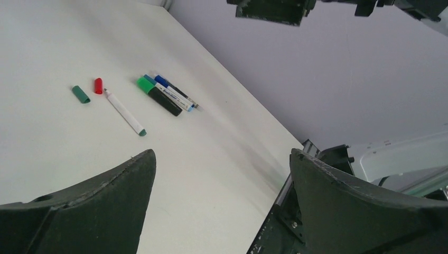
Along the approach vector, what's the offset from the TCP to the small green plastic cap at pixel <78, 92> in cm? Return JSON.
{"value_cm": 18.6}
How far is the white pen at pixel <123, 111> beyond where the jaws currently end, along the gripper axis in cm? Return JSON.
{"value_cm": 18.2}
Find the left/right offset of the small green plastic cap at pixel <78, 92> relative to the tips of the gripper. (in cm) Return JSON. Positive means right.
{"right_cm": -22.8}
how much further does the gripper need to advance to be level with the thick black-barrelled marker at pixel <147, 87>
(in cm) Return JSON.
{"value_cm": 26.7}
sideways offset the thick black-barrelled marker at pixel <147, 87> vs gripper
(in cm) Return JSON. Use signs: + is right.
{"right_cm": -15.3}
